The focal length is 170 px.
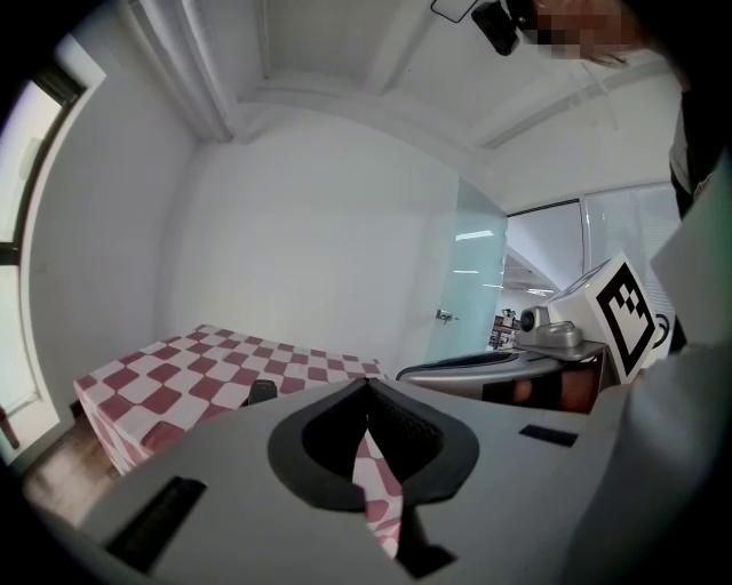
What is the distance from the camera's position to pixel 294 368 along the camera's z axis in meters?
0.525

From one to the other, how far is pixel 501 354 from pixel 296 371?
552mm

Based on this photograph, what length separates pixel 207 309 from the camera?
100.9cm

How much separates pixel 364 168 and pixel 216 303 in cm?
154.8

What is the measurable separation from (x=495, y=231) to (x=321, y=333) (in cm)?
206.9

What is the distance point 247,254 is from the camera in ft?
3.510

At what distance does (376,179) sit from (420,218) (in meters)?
0.492

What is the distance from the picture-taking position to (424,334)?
1.503 metres

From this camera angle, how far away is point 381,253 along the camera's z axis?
133.6 cm

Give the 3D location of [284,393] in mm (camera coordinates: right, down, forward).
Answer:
(-211, 259, 386)

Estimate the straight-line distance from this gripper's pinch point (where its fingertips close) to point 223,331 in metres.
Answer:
0.793

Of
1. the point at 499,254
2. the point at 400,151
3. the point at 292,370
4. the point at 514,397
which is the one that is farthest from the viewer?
the point at 499,254

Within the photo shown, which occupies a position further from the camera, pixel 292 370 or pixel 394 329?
pixel 394 329

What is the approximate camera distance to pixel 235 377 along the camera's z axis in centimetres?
37.3

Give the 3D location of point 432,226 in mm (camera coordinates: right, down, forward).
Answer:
(595, -598, 1426)

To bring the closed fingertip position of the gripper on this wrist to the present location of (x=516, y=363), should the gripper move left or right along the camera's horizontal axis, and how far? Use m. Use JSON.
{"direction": "right", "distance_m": 0.086}

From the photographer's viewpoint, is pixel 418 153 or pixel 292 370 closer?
pixel 292 370

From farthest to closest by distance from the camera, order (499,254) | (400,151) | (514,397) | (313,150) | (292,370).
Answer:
(499,254) → (400,151) → (313,150) → (292,370) → (514,397)

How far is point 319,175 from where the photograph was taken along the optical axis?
114.6 centimetres

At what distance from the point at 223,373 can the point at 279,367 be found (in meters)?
0.173

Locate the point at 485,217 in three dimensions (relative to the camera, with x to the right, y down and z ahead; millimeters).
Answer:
(1270, -813, 1539)

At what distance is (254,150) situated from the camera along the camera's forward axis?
3.207 ft

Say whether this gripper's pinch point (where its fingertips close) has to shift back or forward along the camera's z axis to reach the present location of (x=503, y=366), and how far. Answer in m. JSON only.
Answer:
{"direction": "back", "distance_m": 0.025}

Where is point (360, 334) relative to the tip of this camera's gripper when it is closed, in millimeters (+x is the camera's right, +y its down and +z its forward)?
(-50, 271, 1243)

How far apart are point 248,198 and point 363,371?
1.367 metres

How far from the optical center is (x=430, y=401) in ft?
0.237

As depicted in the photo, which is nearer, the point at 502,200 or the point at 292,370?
the point at 292,370
